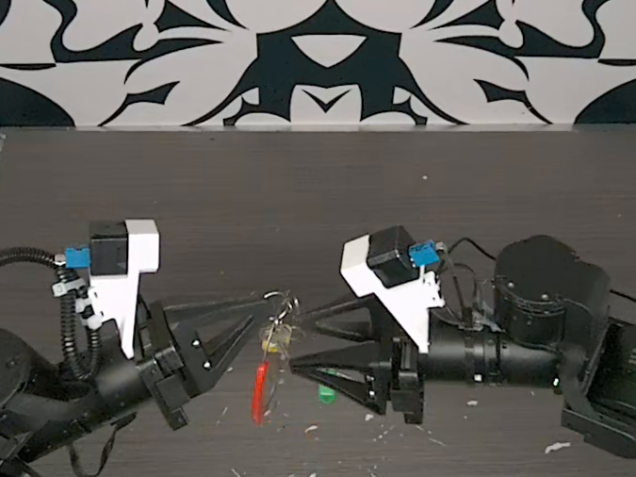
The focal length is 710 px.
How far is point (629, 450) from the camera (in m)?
0.46
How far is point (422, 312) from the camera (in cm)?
52.2
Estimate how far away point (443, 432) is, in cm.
89.8
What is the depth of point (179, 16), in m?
1.10
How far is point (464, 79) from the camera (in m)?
1.21
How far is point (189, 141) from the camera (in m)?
1.25
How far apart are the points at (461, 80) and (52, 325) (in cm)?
91.0
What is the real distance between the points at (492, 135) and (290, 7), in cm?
41.7
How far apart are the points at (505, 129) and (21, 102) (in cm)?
84.1
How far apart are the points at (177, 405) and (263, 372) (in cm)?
7.5
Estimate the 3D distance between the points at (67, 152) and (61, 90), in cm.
11.4
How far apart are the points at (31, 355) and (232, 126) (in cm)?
86.2
